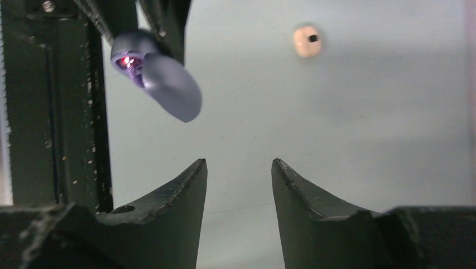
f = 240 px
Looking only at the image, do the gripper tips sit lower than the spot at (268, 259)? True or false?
false
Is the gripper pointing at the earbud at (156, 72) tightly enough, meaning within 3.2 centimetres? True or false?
false
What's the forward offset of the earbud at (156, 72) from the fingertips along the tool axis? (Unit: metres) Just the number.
0.027
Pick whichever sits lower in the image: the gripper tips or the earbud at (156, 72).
the gripper tips
